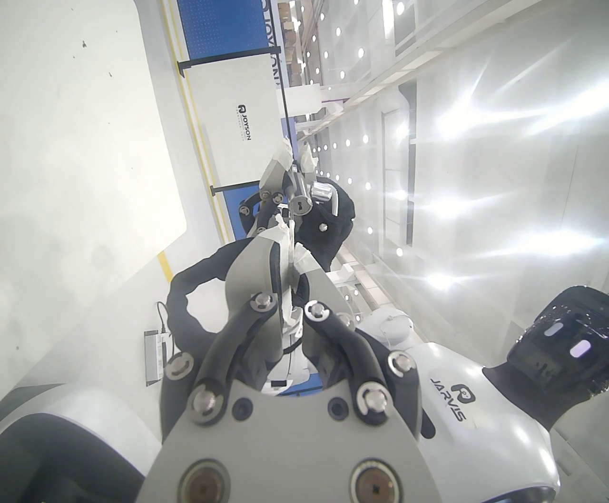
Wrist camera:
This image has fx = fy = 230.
Q1. How far back from the lens is the chrome lock at pixel <302, 205>?
A1. ~17 centimetres

Q2. How far into the scene is the spot at <436, 55>, counting from the camera?
A2. ~344 centimetres

Q3. Tell me how far it is between the chrome lock at pixel <302, 205> and the spot at <413, 104>.
A3. ~539 centimetres

